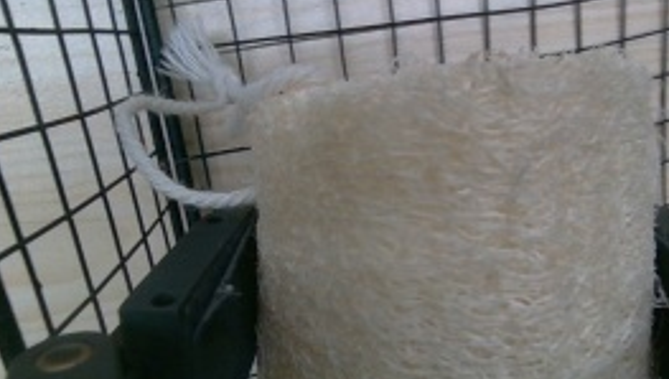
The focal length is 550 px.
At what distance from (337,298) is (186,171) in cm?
8.7

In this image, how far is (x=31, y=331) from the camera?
0.158m

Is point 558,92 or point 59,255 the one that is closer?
point 558,92

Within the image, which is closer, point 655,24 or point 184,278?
point 184,278

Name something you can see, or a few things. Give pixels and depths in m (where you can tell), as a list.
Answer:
- wire basket (11,153)
- pale loofah sponge (459,281): 0.064 m

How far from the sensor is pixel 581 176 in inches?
2.54

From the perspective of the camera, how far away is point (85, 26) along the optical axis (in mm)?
139

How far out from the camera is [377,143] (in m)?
0.065

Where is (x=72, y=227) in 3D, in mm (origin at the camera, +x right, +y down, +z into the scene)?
(-39, 6, 86)

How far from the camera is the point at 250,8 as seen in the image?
0.459 feet

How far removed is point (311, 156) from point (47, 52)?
101 mm

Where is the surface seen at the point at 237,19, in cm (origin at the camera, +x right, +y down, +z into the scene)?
(-2.3, -4.2, 14.0)

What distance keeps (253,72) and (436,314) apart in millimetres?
96

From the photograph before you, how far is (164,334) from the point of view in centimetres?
6.6

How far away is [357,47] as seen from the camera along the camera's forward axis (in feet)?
0.470

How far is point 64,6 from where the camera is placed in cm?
13.8

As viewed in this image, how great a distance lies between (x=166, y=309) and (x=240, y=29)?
92 mm
